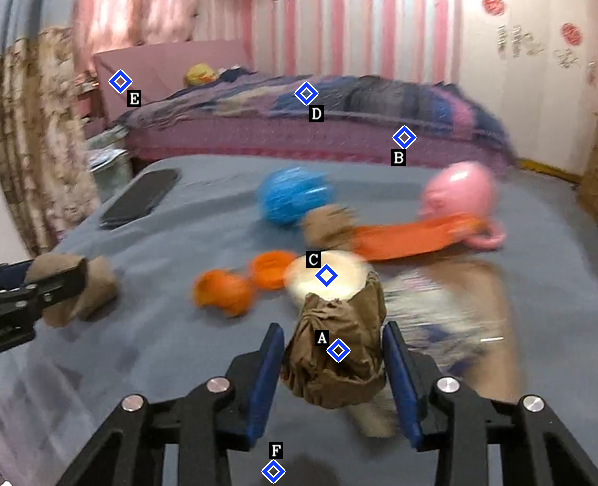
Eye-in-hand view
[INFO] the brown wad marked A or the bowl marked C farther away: the bowl
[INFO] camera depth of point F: 126 millimeters
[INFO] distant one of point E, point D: point E
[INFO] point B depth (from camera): 1054 millimeters
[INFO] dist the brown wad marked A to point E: 2223 millimeters
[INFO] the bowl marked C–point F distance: 156 millimeters
